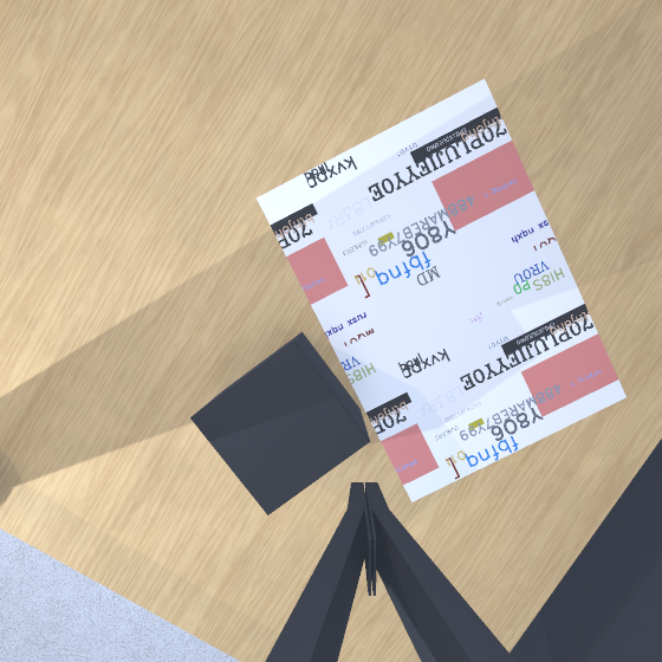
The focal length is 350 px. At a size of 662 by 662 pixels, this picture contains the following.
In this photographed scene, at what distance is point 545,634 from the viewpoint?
0.510m

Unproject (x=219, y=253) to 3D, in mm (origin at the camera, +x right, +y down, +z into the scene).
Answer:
(-94, -65, 292)

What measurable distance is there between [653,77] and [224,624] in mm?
600

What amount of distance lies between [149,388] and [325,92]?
0.288 metres

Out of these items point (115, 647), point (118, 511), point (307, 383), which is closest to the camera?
point (307, 383)

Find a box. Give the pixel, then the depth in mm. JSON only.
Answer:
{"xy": [284, 423], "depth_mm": 228}

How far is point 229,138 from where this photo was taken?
0.284 meters

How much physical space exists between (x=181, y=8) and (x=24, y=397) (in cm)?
34.8

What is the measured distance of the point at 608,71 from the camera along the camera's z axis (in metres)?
0.283

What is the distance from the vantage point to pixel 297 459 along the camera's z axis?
0.756 feet

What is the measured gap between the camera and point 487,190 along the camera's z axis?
0.949 feet

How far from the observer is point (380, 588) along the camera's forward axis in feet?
1.039

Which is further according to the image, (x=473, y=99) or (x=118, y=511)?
(x=118, y=511)

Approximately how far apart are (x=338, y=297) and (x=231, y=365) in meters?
0.110

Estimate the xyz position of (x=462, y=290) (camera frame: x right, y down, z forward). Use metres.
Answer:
(0.112, -0.035, 0.296)

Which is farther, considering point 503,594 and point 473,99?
point 503,594

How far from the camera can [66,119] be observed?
0.282 metres

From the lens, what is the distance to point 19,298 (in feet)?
0.961
